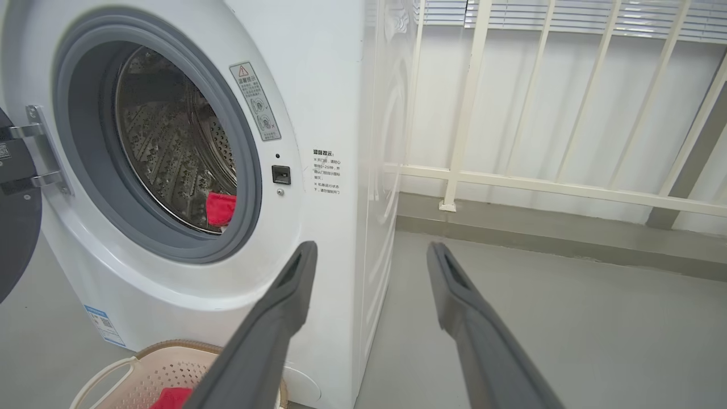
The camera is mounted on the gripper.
Looking at point (619, 363) and point (318, 122), the camera sits closer to point (318, 122).
Point (325, 165) appears at a camera distance of 11 inches.
Point (633, 86) lies at roughly 35 inches from the camera.
The range from the camera to point (200, 304) is 17 inches.
Point (447, 236) lies at roughly 41 inches from the camera.
The Euclidean distance from point (200, 304) to point (633, 86) measures 54 inches.
In camera coordinates, point (141, 262) has a depth of 18 inches.
